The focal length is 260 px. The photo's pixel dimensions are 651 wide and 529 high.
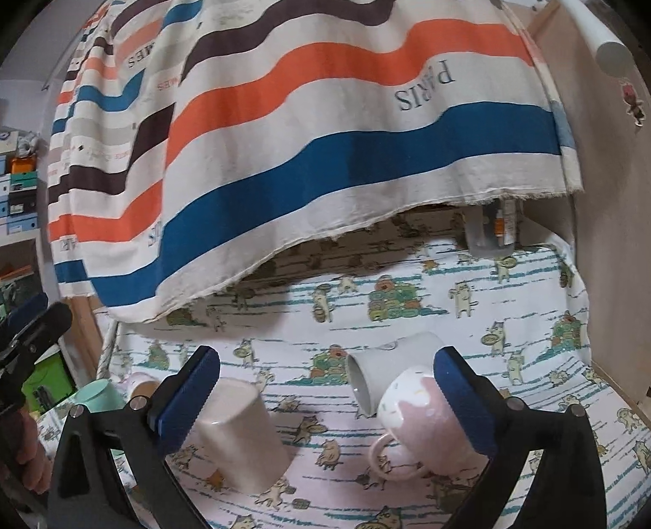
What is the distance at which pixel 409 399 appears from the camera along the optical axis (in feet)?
0.62

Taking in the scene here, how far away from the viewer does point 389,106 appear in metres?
0.31

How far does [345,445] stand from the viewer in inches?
9.02

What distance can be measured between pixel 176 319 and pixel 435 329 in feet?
1.51

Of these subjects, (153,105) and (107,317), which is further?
(107,317)

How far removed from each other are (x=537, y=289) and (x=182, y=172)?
0.51 meters

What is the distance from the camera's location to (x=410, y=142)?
1.058ft

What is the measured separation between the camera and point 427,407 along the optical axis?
173 mm

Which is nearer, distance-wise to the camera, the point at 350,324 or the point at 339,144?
the point at 339,144

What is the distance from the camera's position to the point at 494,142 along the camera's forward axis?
22.1 cm

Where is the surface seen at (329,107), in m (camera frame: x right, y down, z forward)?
(0.005, -0.179, 0.257)

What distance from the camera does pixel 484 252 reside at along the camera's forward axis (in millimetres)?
307

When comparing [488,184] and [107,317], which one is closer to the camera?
[488,184]

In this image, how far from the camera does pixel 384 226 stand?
483mm

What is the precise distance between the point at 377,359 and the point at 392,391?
60 mm

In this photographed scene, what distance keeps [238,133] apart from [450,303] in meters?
0.36

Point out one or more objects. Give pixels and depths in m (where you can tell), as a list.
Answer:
- white mug (381,372): 0.254 m
- beige cup (239,435): 0.168 m
- pink mug (424,422): 0.167 m
- cat-print cloth (516,292): 0.290 m
- mint cup (100,394)

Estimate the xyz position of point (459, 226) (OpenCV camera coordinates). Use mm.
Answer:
(254, -74, 441)
